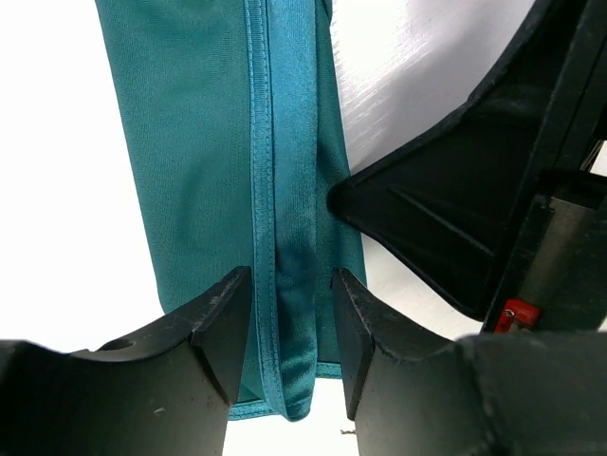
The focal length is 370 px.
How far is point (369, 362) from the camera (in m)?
0.07
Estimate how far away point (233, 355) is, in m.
0.12
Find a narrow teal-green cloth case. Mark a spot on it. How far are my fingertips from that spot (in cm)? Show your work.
Where the fingertips would meet: at (291, 273), depth ≈ 14.9 cm
Narrow teal-green cloth case: at (226, 89), depth ≈ 14.8 cm
Ahead = object depth − fingertip depth = 14.8 − 14.9 = -0.1 cm
Right of the fingertips ≈ -2.6 cm
Down from the fingertips ≈ -7.4 cm
Distance = √(ahead² + right² + down²) = √((-0.1)² + (-2.6)² + (-7.4)²) = 7.8 cm
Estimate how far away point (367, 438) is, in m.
0.07
